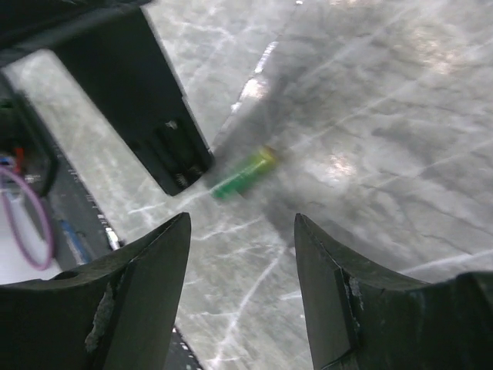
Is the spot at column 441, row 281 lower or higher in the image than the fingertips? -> The spot at column 441, row 281 is lower in the image.
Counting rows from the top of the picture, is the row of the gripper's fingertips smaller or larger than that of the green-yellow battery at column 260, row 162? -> The row number is larger for the gripper's fingertips.
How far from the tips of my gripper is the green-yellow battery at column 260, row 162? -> It's 42 millimeters.
